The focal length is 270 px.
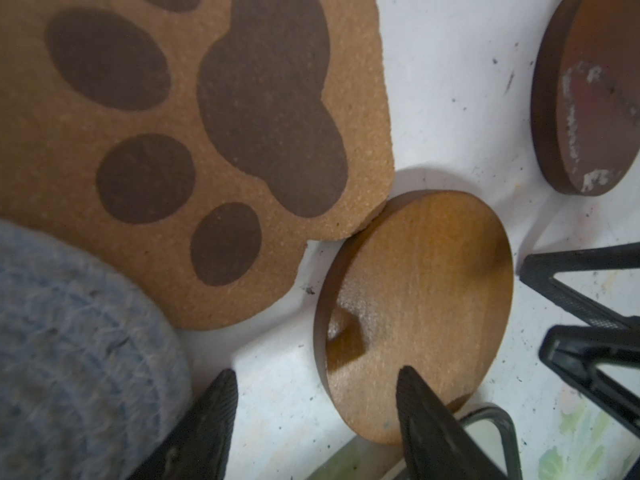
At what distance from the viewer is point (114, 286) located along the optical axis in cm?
6.7

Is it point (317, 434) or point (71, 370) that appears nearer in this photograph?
point (71, 370)

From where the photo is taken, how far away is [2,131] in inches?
2.32

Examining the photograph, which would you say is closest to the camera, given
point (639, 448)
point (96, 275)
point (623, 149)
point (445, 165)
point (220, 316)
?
point (96, 275)

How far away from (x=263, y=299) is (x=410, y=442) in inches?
2.47

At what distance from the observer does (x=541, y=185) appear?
0.506 feet

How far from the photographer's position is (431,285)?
0.117 meters

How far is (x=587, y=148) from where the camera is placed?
146 millimetres

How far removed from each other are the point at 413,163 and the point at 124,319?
0.365 ft

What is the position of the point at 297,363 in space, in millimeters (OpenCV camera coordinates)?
(-9, 46, 109)

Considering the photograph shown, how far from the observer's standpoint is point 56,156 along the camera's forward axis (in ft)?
0.208

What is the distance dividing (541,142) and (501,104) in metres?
0.033

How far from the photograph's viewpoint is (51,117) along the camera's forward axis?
2.43 inches

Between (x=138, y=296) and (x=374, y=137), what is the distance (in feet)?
0.284

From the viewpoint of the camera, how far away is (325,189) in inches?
3.65

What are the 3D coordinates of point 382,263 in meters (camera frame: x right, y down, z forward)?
(0.024, 0.008, 0.104)

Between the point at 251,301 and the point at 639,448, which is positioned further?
the point at 639,448

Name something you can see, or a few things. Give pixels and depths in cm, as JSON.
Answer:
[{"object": "plain wooden disc", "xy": [413, 291], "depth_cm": 11.3}]
